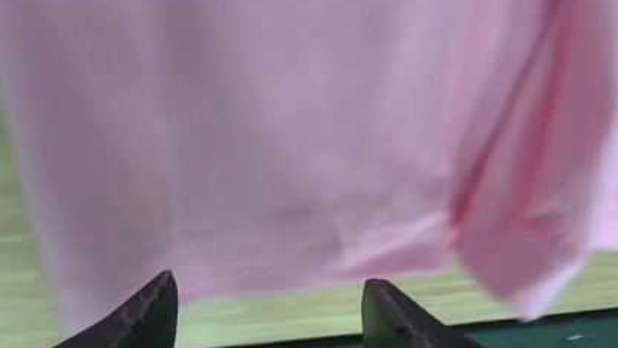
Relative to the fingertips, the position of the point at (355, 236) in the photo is higher.
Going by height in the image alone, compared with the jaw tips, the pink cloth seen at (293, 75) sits higher.
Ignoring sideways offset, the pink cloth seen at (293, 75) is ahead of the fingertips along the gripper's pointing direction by 4.2 cm.
